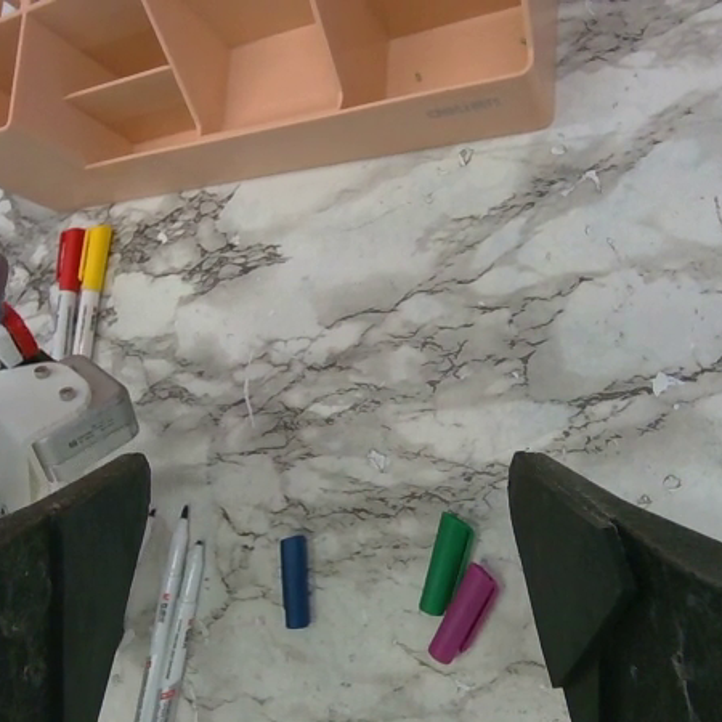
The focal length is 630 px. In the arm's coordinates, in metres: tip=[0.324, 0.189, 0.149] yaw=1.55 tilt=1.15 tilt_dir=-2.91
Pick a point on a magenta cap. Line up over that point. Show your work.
Magenta cap: pixel (474, 600)
Going straight down, the gripper lands at: (491, 487)
Gap right in the image ≈ -0.007 m
Gap up in the image ≈ -0.044 m
Image right, in the arm's axes = (cos(yaw), sin(yaw)) = (cos(1.55), sin(1.55)) = (0.021, 1.000)
Image up, in the arm's axes = (-sin(yaw), cos(yaw)) = (-1.000, 0.021)
Move = gap right · image right + gap up · image up = -0.007 · (0.021, 1.000) + (-0.044) · (-1.000, 0.021) = (0.044, -0.008) m
New position = tip + move = (0.324, 0.189) + (0.044, -0.008) = (0.368, 0.181) m
Length of the move = √(0.044² + (-0.008)²) = 0.045 m
Lined up before the move (within 0.02 m)? 0.045 ≥ 0.02, so no
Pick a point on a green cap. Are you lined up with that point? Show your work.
Green cap: pixel (453, 549)
Going straight down, the gripper lands at: (491, 487)
Gap right in the image ≈ -0.014 m
Gap up in the image ≈ -0.024 m
Image right, in the arm's axes = (cos(yaw), sin(yaw)) = (cos(1.55), sin(1.55)) = (0.021, 1.000)
Image up, in the arm's axes = (-sin(yaw), cos(yaw)) = (-1.000, 0.021)
Move = gap right · image right + gap up · image up = -0.014 · (0.021, 1.000) + (-0.024) · (-1.000, 0.021) = (0.024, -0.015) m
New position = tip + move = (0.324, 0.189) + (0.024, -0.015) = (0.348, 0.174) m
Length of the move = √(0.024² + (-0.015)²) = 0.028 m
Lined up (within 0.02 m)? 0.028 ≥ 0.02, so no
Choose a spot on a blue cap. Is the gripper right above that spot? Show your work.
Blue cap: pixel (292, 546)
Going straight down, the gripper lands at: (491, 487)
Gap right in the image ≈ -0.093 m
Gap up in the image ≈ -0.024 m
Image right, in the arm's axes = (cos(yaw), sin(yaw)) = (cos(1.55), sin(1.55)) = (0.021, 1.000)
Image up, in the arm's axes = (-sin(yaw), cos(yaw)) = (-1.000, 0.021)
Move = gap right · image right + gap up · image up = -0.093 · (0.021, 1.000) + (-0.024) · (-1.000, 0.021) = (0.022, -0.094) m
New position = tip + move = (0.324, 0.189) + (0.022, -0.094) = (0.346, 0.095) m
Length of the move = √(0.022² + (-0.094)²) = 0.097 m
Lined up (within 0.02 m)? 0.097 ≥ 0.02, so no
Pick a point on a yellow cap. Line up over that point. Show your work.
Yellow cap: pixel (100, 236)
Going straight down, the gripper lands at: (491, 487)
Gap right in the image ≈ -0.228 m
Gap up in the image ≈ 0.157 m
Image right, in the arm's axes = (cos(yaw), sin(yaw)) = (cos(1.55), sin(1.55)) = (0.021, 1.000)
Image up, in the arm's axes = (-sin(yaw), cos(yaw)) = (-1.000, 0.021)
Move = gap right · image right + gap up · image up = -0.228 · (0.021, 1.000) + 0.157 · (-1.000, 0.021) = (-0.162, -0.225) m
New position = tip + move = (0.324, 0.189) + (-0.162, -0.225) = (0.162, -0.036) m
Length of the move = √((-0.162)² + (-0.225)²) = 0.277 m
Lined up before the move (within 0.02 m)? 0.277 ≥ 0.02, so no
